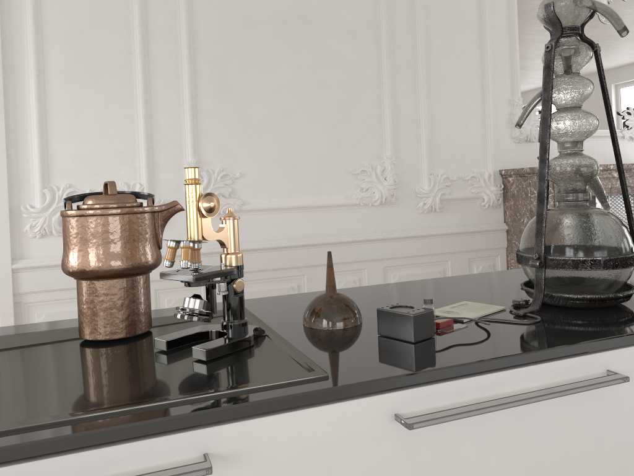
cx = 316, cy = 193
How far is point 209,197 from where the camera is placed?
886 mm

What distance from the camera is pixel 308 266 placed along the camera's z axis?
3758 millimetres

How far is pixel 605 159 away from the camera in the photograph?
4748 millimetres

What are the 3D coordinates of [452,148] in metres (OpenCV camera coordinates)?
(1.04, -0.35, 4.20)

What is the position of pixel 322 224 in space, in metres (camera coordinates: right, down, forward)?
(0.04, 0.21, 3.82)

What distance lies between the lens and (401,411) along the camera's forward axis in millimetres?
713

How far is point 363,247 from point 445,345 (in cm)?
307

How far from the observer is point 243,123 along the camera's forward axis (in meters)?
3.63

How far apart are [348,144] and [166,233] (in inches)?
54.6

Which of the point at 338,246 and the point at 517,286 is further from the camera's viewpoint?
the point at 338,246

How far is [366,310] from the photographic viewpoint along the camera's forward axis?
111 centimetres

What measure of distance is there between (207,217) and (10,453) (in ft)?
1.38

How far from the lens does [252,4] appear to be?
12.0 feet

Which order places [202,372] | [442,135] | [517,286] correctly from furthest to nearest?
[442,135] > [517,286] > [202,372]

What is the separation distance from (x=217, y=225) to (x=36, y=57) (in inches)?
57.0

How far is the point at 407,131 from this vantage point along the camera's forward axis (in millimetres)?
4064

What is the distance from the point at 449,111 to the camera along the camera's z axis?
13.8 ft

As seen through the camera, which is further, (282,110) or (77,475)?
(282,110)

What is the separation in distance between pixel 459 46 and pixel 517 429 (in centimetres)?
385

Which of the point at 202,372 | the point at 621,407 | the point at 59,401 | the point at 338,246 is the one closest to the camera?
the point at 59,401

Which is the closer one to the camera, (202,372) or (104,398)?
(104,398)

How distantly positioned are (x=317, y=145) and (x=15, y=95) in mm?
1882

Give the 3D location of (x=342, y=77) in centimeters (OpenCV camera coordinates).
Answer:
(18, -83, 389)
